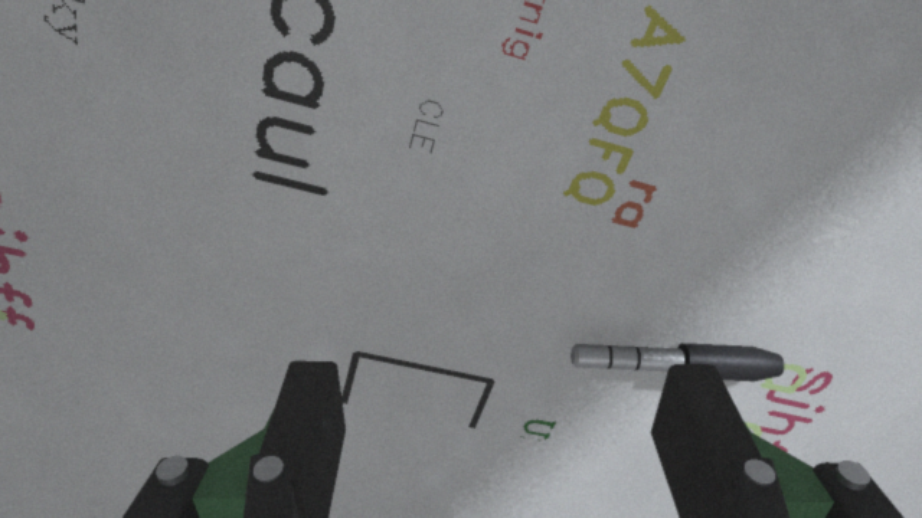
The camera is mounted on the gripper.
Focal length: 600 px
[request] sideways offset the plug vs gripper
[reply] 44 mm to the right or so.
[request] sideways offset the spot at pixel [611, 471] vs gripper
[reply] 40 mm to the right or so.
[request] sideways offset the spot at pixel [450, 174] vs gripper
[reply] 11 mm to the left or so.
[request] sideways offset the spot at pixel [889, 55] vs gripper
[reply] 81 mm to the right or so.
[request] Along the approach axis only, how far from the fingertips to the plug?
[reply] Roughly 30 mm.
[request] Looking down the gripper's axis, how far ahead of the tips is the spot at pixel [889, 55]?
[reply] Roughly 40 mm.
